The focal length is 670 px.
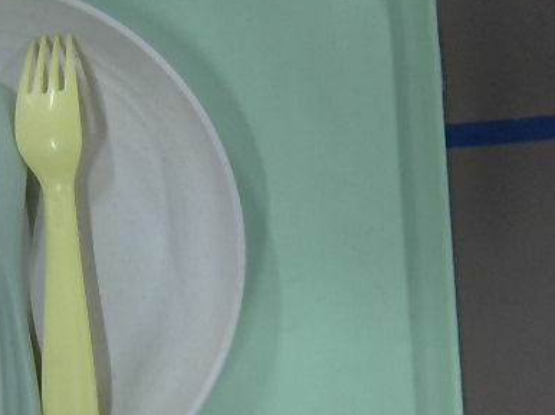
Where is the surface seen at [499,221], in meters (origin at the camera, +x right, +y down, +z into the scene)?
(0.088, 0.006, 0.274)

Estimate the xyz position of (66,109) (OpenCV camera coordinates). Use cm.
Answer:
(-7.7, -3.6, 24.1)

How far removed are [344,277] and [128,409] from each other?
0.099 m

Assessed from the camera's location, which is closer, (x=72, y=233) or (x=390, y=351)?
(x=72, y=233)

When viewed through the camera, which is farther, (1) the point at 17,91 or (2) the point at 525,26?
(2) the point at 525,26

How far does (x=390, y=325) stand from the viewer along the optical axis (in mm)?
266

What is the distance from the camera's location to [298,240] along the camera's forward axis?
0.264 metres

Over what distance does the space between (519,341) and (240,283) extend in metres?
0.115

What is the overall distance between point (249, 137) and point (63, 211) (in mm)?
77

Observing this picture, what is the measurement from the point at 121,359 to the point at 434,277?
127 mm

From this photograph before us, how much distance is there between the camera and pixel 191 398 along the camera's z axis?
9.97 inches

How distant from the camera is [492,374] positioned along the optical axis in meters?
0.271

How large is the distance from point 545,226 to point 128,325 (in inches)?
6.68

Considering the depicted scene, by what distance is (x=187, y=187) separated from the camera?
25.9cm

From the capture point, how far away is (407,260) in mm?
268

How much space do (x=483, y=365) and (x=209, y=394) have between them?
0.359 ft

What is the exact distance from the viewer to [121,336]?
25.3cm

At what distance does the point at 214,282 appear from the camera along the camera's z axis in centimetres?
25.8

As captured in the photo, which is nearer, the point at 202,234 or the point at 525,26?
the point at 202,234

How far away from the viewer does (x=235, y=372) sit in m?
0.259

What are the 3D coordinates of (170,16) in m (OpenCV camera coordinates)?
(-0.042, -0.075, 0.261)
